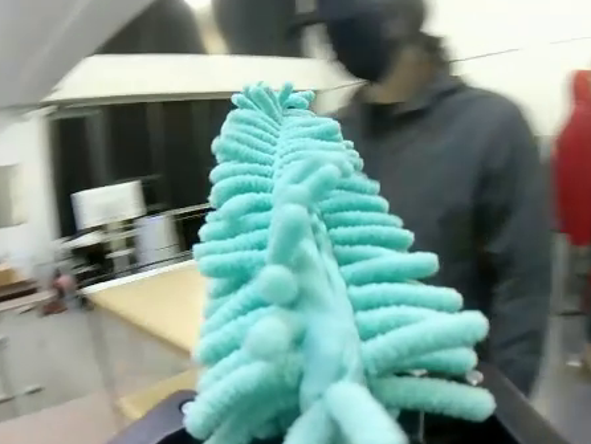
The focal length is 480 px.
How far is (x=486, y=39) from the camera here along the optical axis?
4749 millimetres

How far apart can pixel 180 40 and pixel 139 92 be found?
99.2cm

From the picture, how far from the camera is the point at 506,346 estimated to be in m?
0.663

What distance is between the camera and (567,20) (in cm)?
392.9

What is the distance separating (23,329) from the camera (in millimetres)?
4182

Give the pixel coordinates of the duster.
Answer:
(316, 308)

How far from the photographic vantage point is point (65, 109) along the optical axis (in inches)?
223.23

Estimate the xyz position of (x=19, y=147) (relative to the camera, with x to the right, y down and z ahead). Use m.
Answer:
(-3.525, -0.910, 5.325)

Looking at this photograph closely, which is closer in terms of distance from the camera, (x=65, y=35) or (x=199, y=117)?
(x=65, y=35)

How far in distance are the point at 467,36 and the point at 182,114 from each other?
13.783 feet

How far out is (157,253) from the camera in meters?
5.319

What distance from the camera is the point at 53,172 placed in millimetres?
5621

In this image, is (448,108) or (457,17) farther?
(457,17)

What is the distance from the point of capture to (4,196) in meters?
5.195

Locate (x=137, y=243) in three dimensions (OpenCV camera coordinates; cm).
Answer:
(-188.6, 26.4, 547.4)

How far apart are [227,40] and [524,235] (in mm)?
6389

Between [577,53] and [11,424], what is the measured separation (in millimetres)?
5189

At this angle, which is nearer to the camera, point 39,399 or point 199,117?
point 39,399
